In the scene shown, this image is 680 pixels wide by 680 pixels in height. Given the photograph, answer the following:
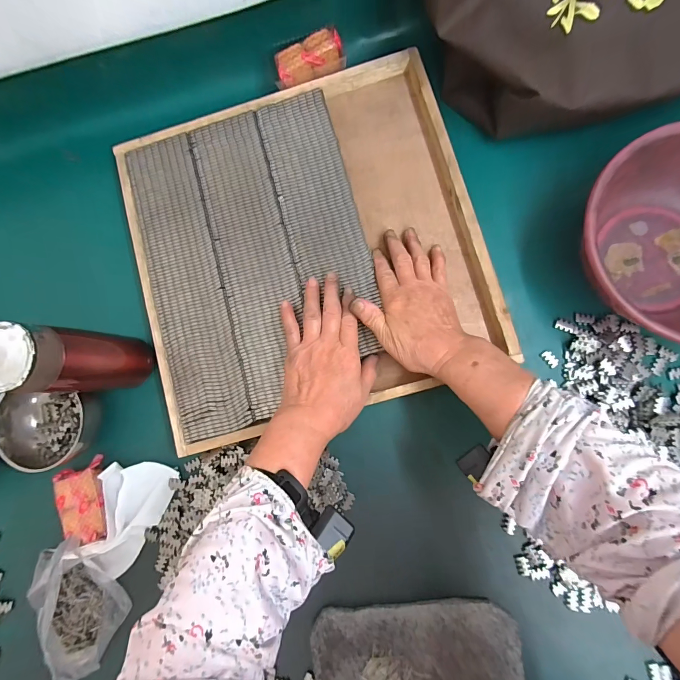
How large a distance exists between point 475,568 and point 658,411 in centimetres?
25.7

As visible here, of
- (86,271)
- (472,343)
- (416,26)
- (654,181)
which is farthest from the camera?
(86,271)

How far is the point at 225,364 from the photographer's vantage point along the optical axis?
16.06 inches

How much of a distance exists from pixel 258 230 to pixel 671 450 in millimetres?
516

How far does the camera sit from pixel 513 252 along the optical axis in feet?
1.377

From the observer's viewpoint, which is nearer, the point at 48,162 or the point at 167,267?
the point at 167,267

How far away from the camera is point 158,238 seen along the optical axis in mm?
430

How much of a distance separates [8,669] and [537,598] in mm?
640

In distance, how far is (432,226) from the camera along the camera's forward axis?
16.60 inches

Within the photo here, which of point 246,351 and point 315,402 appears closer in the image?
point 315,402

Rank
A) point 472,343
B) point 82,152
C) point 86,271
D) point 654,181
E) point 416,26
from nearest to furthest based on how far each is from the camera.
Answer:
1. point 472,343
2. point 654,181
3. point 416,26
4. point 82,152
5. point 86,271

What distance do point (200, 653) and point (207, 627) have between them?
0.014m

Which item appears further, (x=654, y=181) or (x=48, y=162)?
(x=48, y=162)

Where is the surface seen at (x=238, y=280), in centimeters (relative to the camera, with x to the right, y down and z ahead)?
(-12.1, -7.1, 41.6)

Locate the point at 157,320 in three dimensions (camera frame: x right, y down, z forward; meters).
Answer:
(-0.219, -0.023, 0.418)

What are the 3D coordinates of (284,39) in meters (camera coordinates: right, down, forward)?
(-0.072, -0.391, 0.454)

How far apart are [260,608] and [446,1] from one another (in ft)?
1.786

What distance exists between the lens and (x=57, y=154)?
50.4 centimetres

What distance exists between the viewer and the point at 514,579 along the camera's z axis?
38.1 cm

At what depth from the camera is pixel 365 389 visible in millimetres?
368

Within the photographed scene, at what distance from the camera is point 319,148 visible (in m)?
0.424

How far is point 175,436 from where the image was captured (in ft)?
1.322

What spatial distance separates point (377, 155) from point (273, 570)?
0.452 meters
